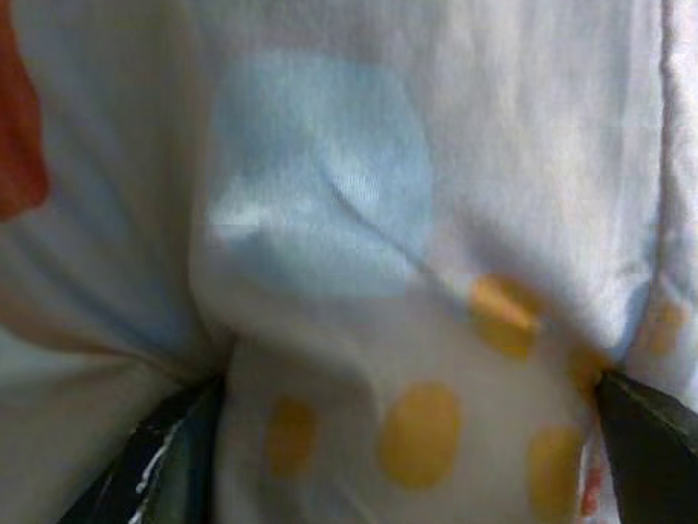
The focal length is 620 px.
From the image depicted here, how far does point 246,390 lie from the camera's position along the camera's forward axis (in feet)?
0.303

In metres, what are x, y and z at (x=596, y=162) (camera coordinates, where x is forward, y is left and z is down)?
(0.087, -0.035, -0.014)

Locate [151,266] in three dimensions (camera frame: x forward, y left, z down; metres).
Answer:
(0.089, 0.028, 0.001)

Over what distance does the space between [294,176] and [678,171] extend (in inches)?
2.28

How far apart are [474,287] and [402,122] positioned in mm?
26

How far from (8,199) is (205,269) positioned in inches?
1.16

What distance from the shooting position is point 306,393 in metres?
0.088

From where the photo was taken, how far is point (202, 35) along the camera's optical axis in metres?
0.072

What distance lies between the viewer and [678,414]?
3.45 inches

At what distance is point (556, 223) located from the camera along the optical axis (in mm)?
87

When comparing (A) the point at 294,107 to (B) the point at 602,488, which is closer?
(A) the point at 294,107

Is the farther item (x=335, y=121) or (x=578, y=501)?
(x=578, y=501)

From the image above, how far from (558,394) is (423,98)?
0.171 feet

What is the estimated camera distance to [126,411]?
0.303 ft

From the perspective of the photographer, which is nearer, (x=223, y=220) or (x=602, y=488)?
(x=223, y=220)

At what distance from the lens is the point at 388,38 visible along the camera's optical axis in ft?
0.240

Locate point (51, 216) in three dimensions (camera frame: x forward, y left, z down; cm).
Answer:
(8.7, 4.1, -0.6)

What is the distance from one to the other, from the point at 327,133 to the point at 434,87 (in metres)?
0.014

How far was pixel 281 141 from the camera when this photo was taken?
0.075m

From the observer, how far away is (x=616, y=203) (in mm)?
90

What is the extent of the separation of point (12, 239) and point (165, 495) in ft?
0.135
